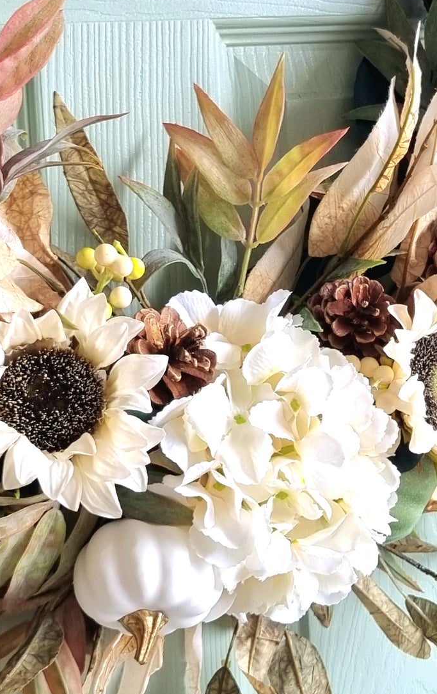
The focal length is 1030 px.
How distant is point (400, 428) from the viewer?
66cm

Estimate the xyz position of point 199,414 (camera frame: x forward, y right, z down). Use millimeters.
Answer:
(569, -11, 36)

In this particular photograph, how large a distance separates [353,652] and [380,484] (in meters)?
0.28

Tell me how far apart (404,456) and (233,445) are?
5.3 inches

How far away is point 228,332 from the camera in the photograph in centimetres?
60

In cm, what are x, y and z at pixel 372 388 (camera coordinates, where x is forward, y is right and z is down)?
(63, 9, 2)

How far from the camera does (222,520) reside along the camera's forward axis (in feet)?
1.90

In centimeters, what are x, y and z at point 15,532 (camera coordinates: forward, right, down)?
(59, -11, 10)

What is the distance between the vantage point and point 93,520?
633mm

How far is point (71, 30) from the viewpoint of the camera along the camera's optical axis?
0.65 meters

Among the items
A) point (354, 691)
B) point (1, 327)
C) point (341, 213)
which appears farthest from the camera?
point (354, 691)

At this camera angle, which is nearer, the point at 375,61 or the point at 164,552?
the point at 164,552

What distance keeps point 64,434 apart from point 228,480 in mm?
93

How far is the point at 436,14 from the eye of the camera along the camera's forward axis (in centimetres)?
69

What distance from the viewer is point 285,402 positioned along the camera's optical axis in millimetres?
583

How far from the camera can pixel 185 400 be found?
57cm

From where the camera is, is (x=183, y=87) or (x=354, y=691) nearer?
(x=183, y=87)

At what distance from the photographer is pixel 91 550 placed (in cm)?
60

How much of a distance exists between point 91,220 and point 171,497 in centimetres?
18

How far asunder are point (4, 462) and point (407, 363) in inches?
9.5

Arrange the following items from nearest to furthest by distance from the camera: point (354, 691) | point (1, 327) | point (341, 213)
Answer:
point (1, 327), point (341, 213), point (354, 691)

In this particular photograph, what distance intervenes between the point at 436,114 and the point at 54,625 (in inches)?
15.3
